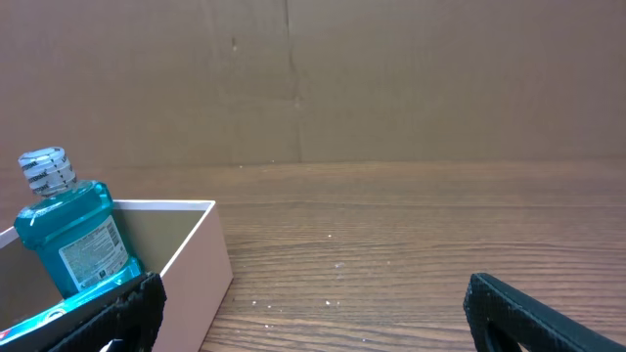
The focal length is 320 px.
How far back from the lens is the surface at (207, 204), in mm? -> 317
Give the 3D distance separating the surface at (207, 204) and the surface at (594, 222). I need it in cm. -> 47.1
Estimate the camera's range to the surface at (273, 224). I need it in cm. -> 45.3
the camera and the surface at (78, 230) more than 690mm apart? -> No
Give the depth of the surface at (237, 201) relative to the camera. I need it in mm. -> 520
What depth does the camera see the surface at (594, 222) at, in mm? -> 399
